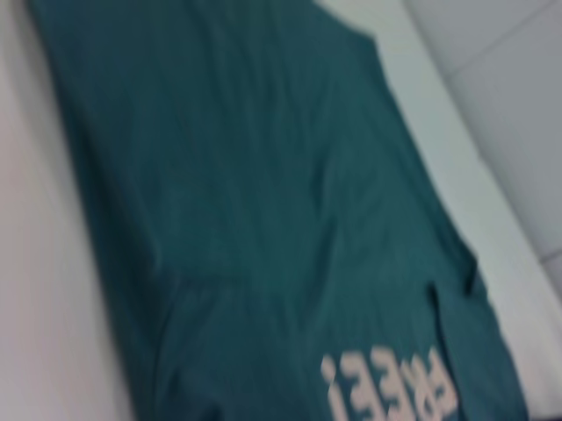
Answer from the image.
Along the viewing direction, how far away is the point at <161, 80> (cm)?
36.7 cm

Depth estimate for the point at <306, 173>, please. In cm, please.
45.5 cm

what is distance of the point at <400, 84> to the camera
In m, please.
0.821 m

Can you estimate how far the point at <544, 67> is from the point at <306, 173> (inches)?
27.8 in

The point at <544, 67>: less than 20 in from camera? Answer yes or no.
No

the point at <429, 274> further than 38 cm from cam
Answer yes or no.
Yes

